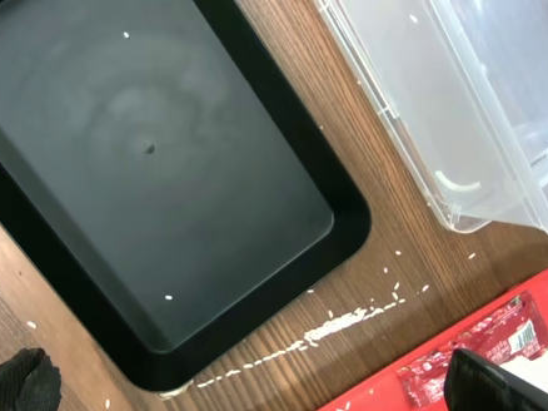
Viewed in portrait after a clockwise quarter-turn, does the red wrapper seen at (508, 336) lie toward the bottom or top? -> bottom
To slide the red wrapper seen at (508, 336) to the nearest side edge of the photo, which way should it move, right or left? -> right
